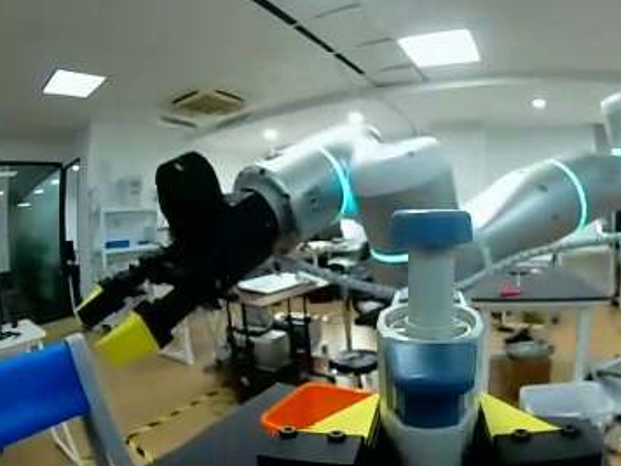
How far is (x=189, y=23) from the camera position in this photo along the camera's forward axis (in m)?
2.352

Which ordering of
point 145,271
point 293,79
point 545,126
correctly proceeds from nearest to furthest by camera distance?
point 145,271, point 293,79, point 545,126

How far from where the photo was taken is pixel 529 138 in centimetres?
438.1

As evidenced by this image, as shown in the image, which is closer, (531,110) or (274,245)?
(274,245)

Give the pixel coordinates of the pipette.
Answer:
(429,416)

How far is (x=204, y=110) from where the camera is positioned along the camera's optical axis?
4376mm

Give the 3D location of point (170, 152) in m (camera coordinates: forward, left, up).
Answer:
(5.125, 2.131, 1.161)

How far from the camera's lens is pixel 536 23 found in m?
2.067

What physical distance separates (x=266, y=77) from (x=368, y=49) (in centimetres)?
115.1

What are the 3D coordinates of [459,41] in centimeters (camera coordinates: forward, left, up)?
(251.3, -107.4, 157.2)

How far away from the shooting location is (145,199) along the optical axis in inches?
187.91

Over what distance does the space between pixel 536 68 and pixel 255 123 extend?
3.411m

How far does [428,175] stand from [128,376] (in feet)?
10.519

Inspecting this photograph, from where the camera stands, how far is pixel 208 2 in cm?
210.4

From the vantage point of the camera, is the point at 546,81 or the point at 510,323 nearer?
the point at 546,81

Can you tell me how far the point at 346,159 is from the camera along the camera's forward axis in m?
0.386

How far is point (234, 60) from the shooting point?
308.2 cm

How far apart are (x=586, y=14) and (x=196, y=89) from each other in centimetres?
367.5
